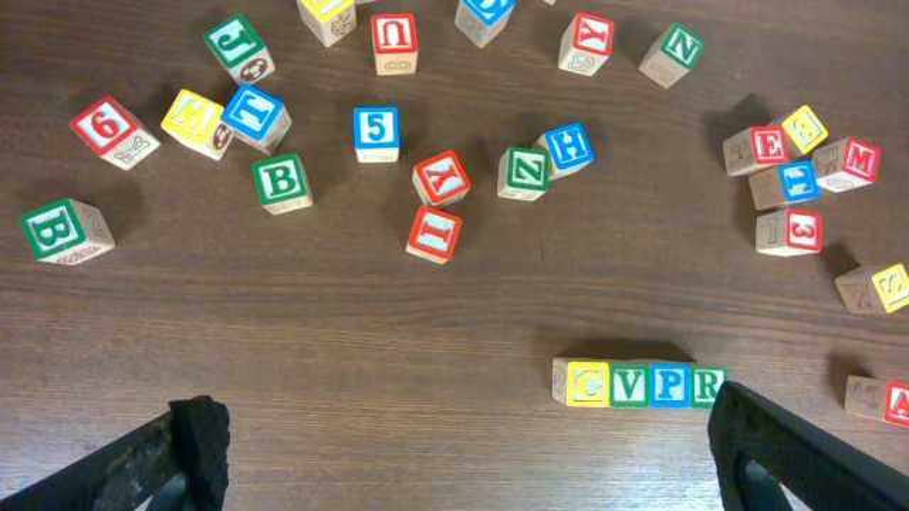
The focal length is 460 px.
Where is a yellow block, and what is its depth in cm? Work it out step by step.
Position in the image: (588, 374)
Opposite edges: (588, 362), (588, 406)
Span in the image = 406 − 362 = 44 px
Actual span ≈ 3.0 cm
Depth = focal length × actual span ÷ span in the image = 460 × 3.0 ÷ 44 = 31.4 cm
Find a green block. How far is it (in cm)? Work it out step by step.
Position in the image: (629, 383)
Opposite edges: (630, 364), (630, 406)
Span in the image = 406 − 364 = 42 px
Actual span ≈ 2.9 cm
Depth = focal length × actual span ÷ span in the image = 460 × 2.9 ÷ 42 = 31.8 cm
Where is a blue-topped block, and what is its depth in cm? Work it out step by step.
Position in the image: (671, 391)
Opposite edges: (671, 364), (671, 408)
Span in the image = 408 − 364 = 44 px
Actual span ≈ 3.1 cm
Depth = focal length × actual span ÷ span in the image = 460 × 3.1 ÷ 44 = 32.4 cm
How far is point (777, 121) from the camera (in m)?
0.37
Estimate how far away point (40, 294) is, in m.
0.30
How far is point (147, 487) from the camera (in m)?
0.07
